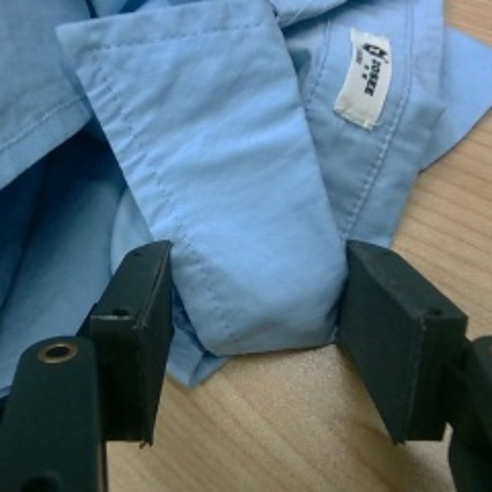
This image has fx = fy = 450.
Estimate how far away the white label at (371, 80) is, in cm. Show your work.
True size ~ 1.2 cm
Edges: (347, 75), (387, 84)
Size in the image = sqrt((387 - 347)**2 + (84 - 75)**2) = 41 px
Depth = focal length * true size / size in the image = 450 * 1.2 / 41 = 13.2 cm
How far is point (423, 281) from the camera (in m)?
0.078
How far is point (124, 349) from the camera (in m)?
0.068
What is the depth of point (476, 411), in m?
0.061
